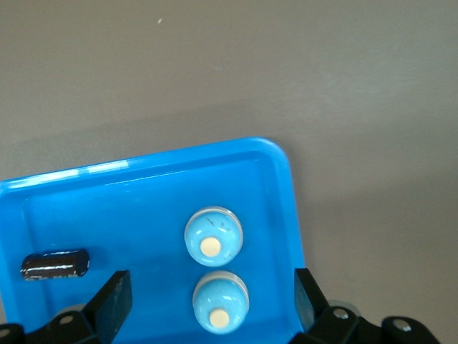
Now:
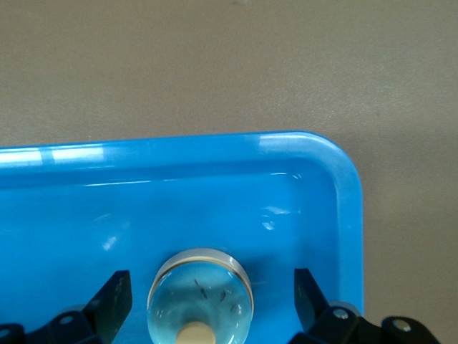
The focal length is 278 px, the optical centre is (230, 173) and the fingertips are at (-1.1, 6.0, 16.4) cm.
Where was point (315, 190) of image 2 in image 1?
[269, 169]
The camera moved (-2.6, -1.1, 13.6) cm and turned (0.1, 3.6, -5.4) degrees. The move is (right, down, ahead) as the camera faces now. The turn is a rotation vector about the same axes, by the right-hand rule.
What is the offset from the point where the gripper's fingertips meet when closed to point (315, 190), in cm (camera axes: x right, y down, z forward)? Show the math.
In image 1: (269, 169)
Lens distortion: small
Corrected for the turn = (269, 169) rotated by (-0.1, -3.6, 5.4) degrees = (252, 172)
Parallax in x = 252 − 315 = -63 px
Pixels from centre = 252 − 230 = 22 px
Depth = (focal length × move right − pixels from centre × move ahead) / parallax = (278 × (-2.6) − 22 × 13.6) / (-63) = (-722.8 − 299.2) / (-63) = -1022 / (-63) = 16.2 cm
Right of the camera = (x − centre x) × depth / focal length = (315 − 230) × 16.2 / 278 = 5.0 cm
Down from the camera = (y − centre y) × depth / focal length = (190 − 173) × 16.2 / 278 = 1.0 cm
Offset = (right, down, depth) − fingertips = (5.0, 1.0, 16.2) − (-1.1, 6.0, 16.4) = (6.1, -5.0, -0.2) cm
Is that point where the fingertips would close? no
